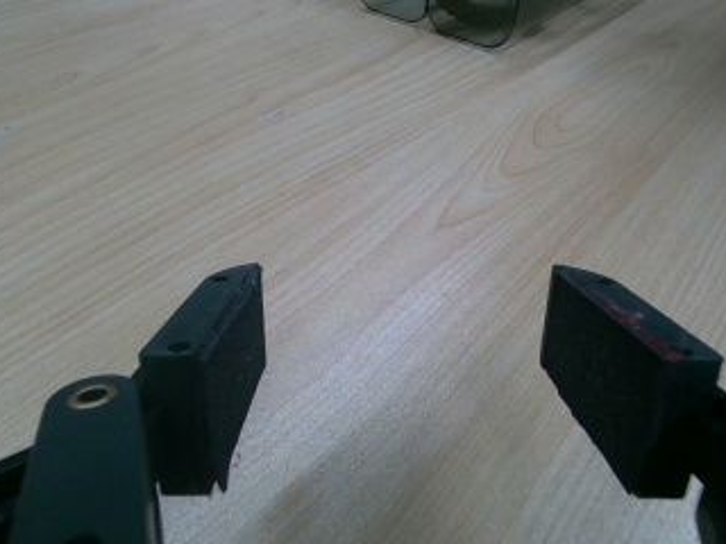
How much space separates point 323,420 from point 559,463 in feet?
0.20

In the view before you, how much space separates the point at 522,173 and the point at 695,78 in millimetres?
157

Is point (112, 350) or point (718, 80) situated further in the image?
point (718, 80)

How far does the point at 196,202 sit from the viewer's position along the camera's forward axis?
19.3 centimetres

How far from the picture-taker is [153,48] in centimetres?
28.8

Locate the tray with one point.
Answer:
(468, 17)

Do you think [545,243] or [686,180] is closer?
[545,243]

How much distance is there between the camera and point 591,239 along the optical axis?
0.606 feet

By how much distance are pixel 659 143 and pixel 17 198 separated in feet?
0.92

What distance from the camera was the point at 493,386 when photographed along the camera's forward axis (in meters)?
0.14

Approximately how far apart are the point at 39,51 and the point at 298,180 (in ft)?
0.65

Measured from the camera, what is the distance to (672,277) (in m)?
0.17

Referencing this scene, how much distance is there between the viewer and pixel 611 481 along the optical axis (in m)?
0.12

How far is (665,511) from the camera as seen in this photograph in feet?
0.39

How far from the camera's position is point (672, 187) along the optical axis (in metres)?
0.21

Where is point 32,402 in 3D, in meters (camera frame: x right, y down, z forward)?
(-0.091, 0.036, 0.133)

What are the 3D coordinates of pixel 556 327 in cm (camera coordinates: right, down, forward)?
(3.7, 1.1, 9.5)

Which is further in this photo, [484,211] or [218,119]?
[218,119]
